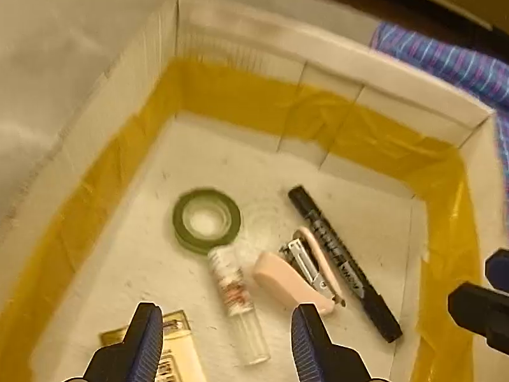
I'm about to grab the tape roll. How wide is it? 5.0 centimetres
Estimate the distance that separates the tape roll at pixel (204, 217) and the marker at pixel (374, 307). 14.0 centimetres
